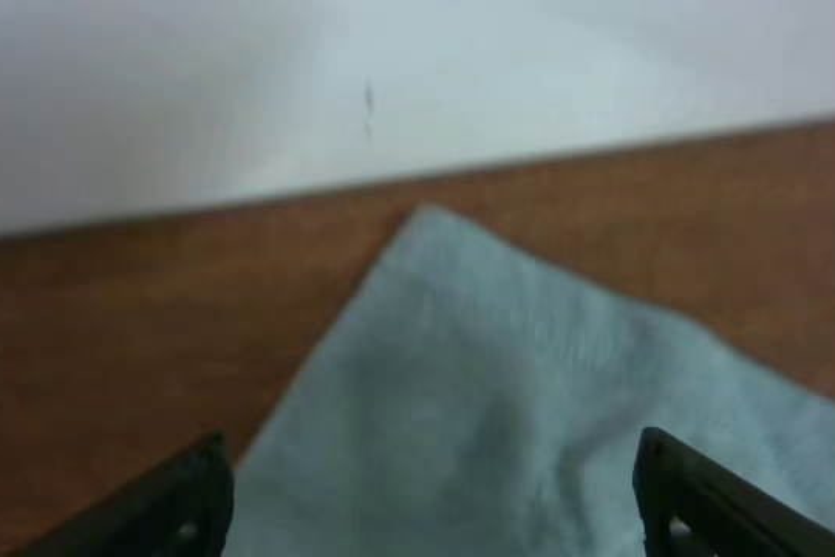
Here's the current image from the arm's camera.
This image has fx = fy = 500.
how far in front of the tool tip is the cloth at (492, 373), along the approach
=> 1.6 in
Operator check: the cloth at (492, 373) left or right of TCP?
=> Right
